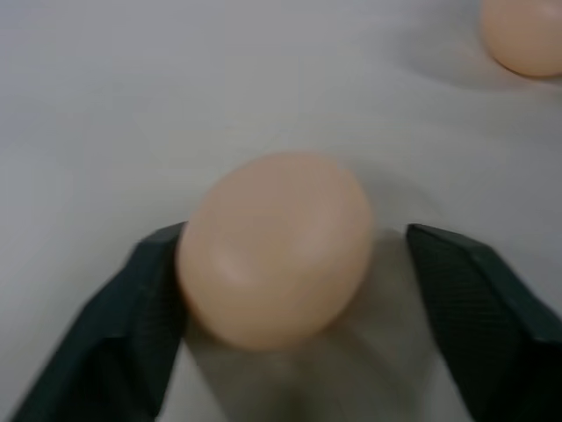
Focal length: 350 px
How far from the spot at (487, 18) is the loose egg at (274, 249) in inches? Answer in JSON. -> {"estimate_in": 5.5}
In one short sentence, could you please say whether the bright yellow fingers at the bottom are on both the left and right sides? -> There are fingers on both sides, but they are dark, not bright yellow.
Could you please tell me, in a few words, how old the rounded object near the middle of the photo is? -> Can't tell from the photo.
How far back from the lens is the loose egg at (274, 249) in inches? Answer in JSON. -> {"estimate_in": 2.8}
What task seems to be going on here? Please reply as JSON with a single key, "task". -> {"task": "grasping or placing an egg-like object with a gripper"}
